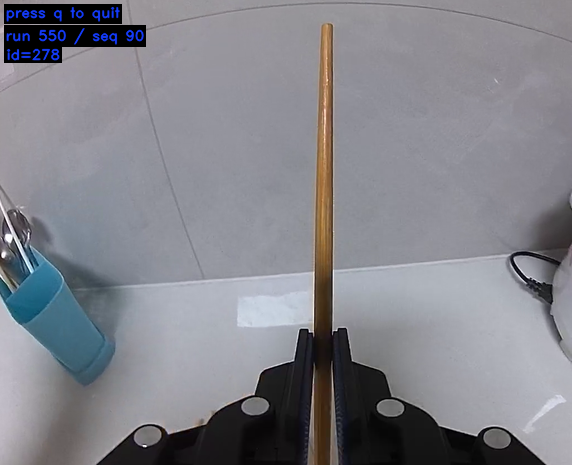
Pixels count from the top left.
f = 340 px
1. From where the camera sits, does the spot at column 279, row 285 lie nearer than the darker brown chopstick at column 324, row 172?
no
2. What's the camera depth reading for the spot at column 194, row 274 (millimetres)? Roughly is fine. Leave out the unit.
472
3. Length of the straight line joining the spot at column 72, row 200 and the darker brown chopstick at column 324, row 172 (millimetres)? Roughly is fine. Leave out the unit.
389
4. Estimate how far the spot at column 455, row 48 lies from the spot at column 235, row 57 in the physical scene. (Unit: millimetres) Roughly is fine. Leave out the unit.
209
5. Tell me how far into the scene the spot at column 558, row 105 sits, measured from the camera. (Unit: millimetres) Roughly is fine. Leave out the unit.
289
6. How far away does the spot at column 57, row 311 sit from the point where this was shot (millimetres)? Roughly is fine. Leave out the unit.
309
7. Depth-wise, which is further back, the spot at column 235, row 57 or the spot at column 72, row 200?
spot at column 72, row 200
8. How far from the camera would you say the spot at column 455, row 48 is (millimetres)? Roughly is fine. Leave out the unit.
268
